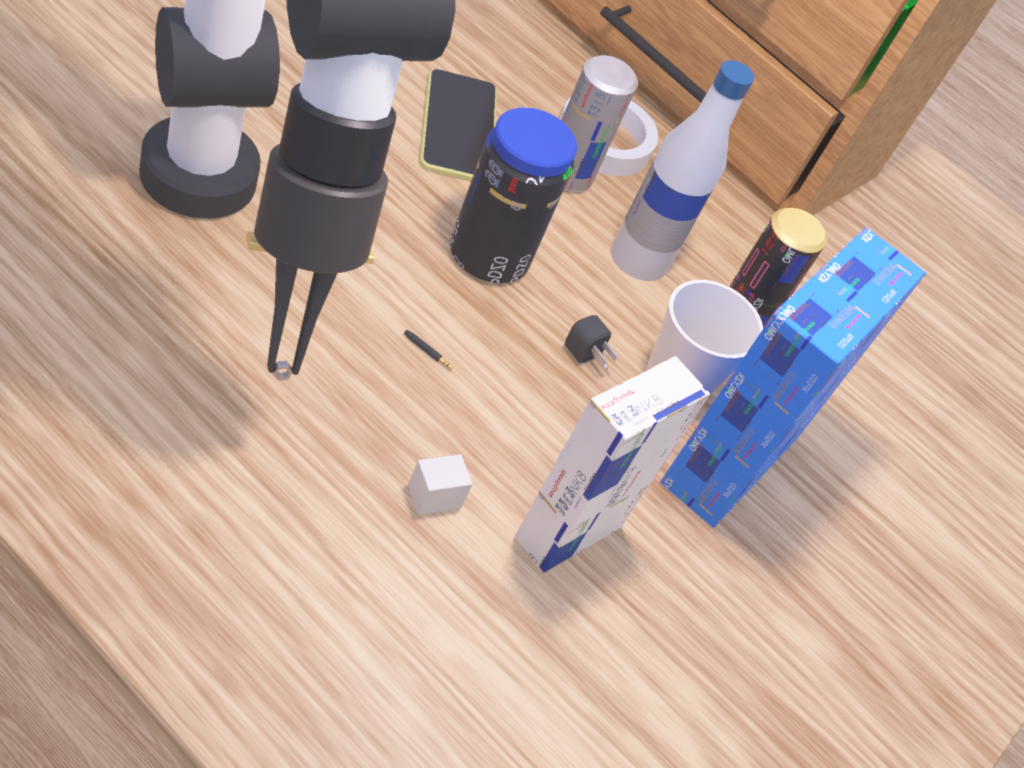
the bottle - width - 2.3 in
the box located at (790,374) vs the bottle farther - The bottle
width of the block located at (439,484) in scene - 1.9 in
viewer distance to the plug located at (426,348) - 44.7 in
